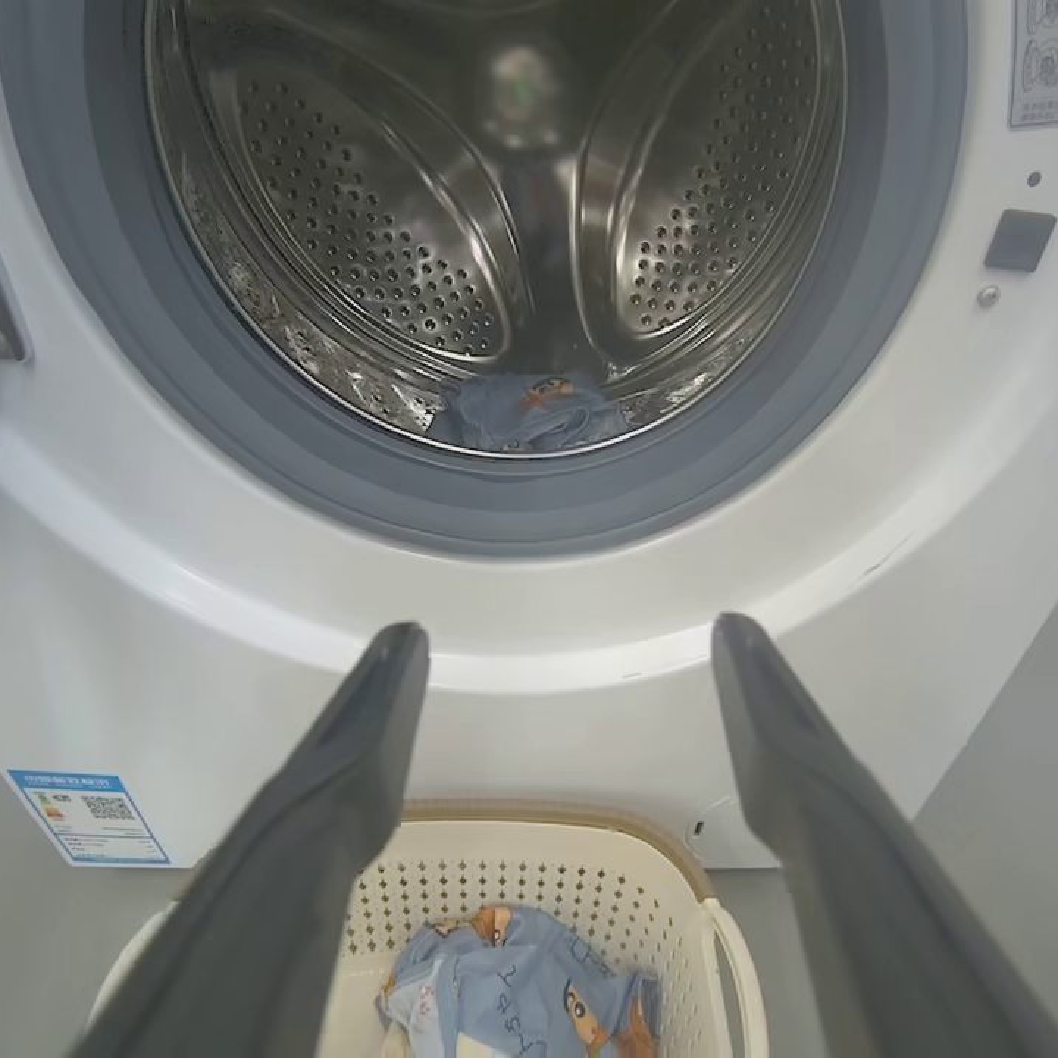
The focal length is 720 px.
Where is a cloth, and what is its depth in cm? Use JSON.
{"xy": [501, 979], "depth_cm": 38.5}
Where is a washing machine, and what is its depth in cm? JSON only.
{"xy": [109, 259], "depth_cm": 24.9}
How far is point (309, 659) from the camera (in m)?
0.35
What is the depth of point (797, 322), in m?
0.30
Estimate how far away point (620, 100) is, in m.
0.50
